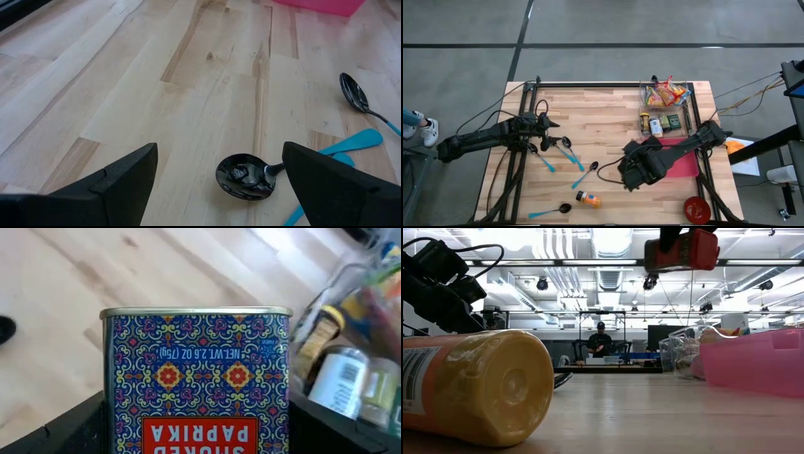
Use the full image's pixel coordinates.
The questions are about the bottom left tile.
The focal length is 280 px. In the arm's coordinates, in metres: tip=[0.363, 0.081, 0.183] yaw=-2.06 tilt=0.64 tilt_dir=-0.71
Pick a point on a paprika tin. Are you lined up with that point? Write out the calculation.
Paprika tin: at (196, 410)
Spot straight below the gripper: (197, 405)
Offset right in the image ≈ -0.005 m
Offset up in the image ≈ -0.004 m
Image right, in the arm's axes = (cos(yaw), sin(yaw)) = (cos(-2.06), sin(-2.06)) = (-0.470, -0.883)
Image up, in the arm's axes = (-sin(yaw), cos(yaw)) = (0.883, -0.470)
Move = offset right × image right + offset up × image up = -0.005 × (-0.470, -0.883) + (-0.004) × (0.883, -0.470) = (-0.001, 0.006) m
Goal = tip + move = (0.363, 0.081) + (-0.001, 0.006) = (0.362, 0.087) m
Length of the move = √((-0.001)² + 0.006²) = 0.006 m
Lined up (within 0.02 m)? 0.006 < 0.02, so yes
